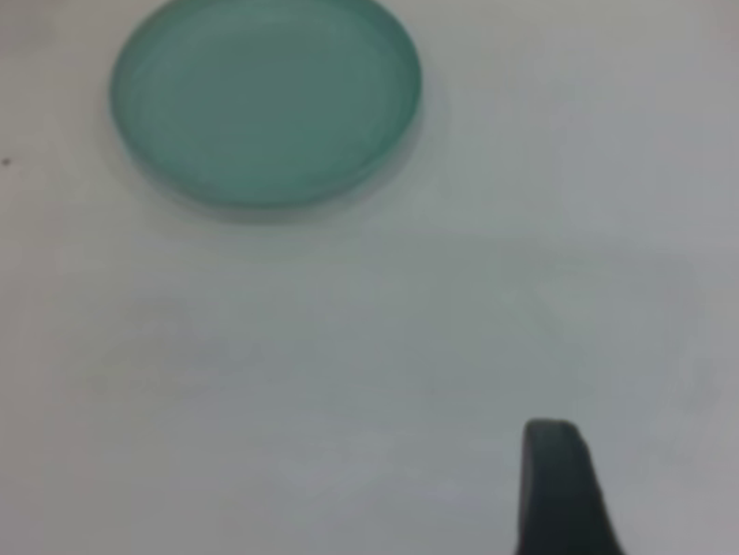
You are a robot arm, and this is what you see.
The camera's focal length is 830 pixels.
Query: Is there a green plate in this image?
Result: Yes.
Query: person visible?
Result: No.
